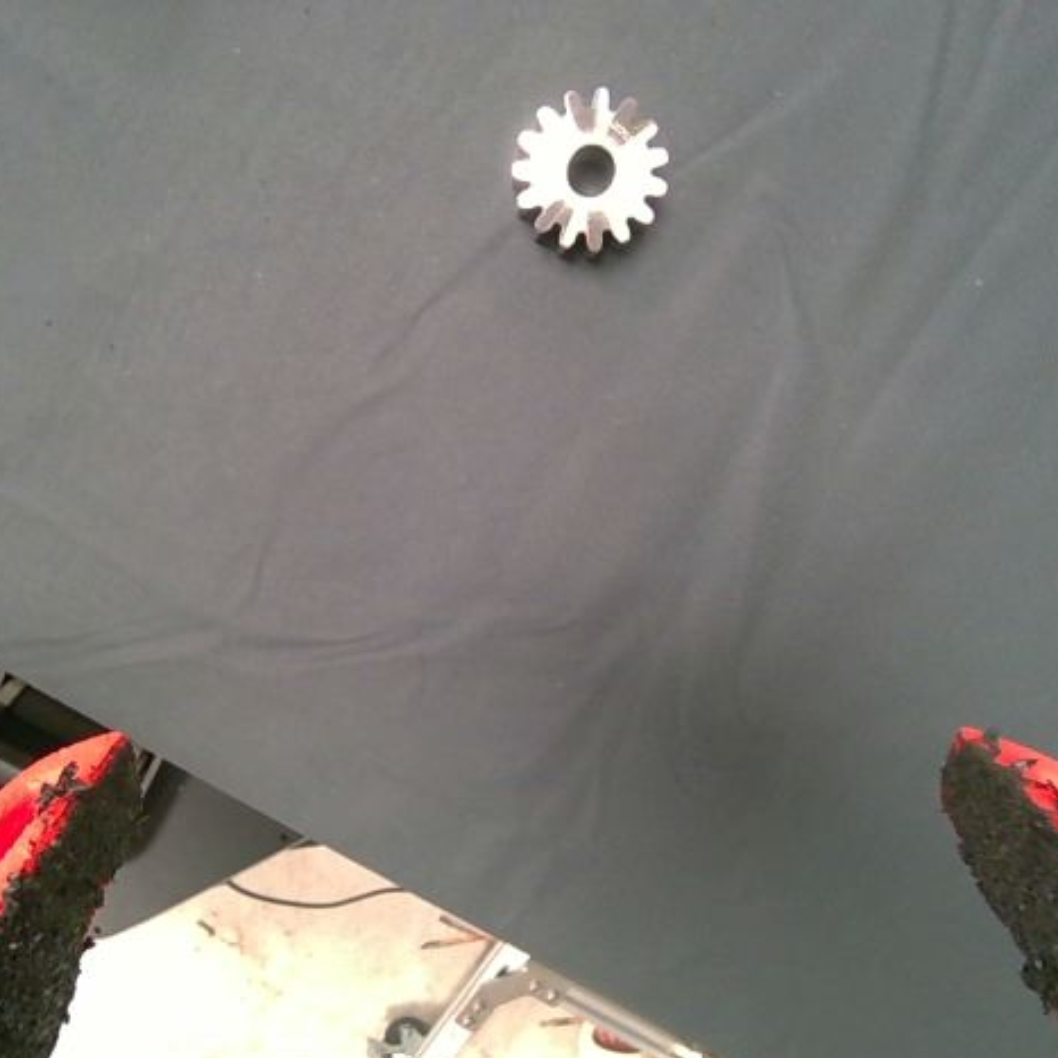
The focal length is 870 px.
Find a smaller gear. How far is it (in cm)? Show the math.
Location: (585, 168)
Edges: (536, 213), (650, 120)
Size in the image = √((650 - 536)² + (213 - 120)²) = 147 px
Physical size ≈ 4.8 cm
Distance = focal length × physical size / size in the image = 870 × 4.8 / 147 = 28.4 cm
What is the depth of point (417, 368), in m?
0.332
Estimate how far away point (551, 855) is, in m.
0.376
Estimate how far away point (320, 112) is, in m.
0.312
